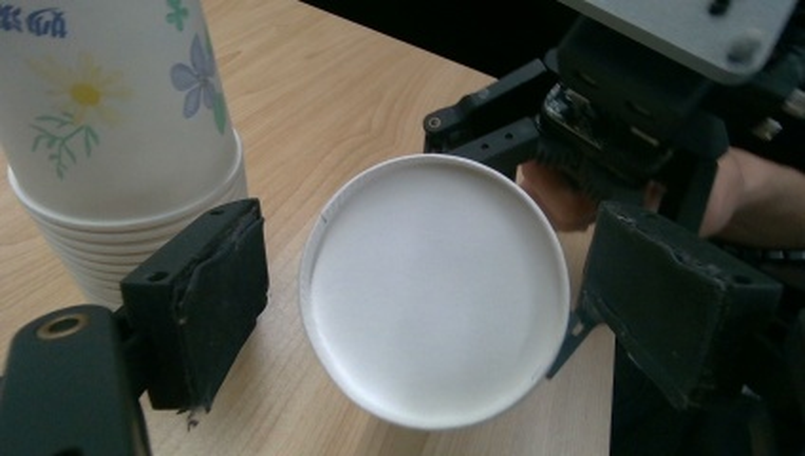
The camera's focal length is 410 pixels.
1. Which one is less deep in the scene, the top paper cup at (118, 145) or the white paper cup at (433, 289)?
Going with the white paper cup.
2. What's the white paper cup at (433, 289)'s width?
Something like 5.6 centimeters.
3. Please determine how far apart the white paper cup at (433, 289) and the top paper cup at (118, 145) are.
That's roughly 9.6 centimeters.
